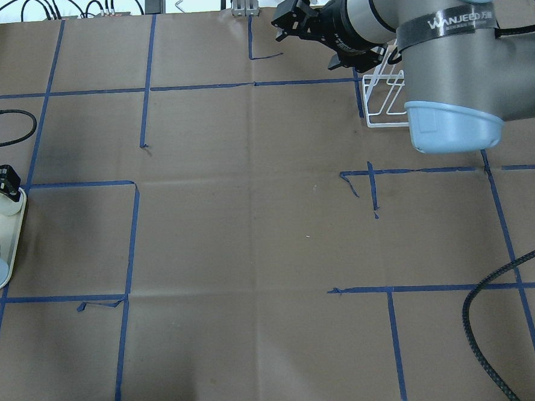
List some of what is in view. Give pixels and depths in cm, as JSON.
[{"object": "black power adapter", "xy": [155, 0], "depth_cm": 119.7}]
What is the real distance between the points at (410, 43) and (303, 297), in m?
0.53
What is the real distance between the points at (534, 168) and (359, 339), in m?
0.51
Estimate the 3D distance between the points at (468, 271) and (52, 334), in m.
0.78
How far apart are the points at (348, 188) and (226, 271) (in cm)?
29.9
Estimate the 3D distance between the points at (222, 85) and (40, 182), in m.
0.46
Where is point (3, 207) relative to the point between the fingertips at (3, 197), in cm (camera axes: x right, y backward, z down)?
-1.2, -1.8, 2.0
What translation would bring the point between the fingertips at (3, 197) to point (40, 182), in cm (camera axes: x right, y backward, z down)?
2.9, -8.6, -3.0
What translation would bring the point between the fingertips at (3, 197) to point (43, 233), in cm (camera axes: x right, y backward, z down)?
5.7, -4.1, 7.5
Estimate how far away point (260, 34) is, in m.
1.04
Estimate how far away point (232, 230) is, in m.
0.84
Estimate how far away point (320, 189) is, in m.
0.86
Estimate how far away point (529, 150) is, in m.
0.87
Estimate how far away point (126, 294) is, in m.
0.80
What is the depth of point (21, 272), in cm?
83.0
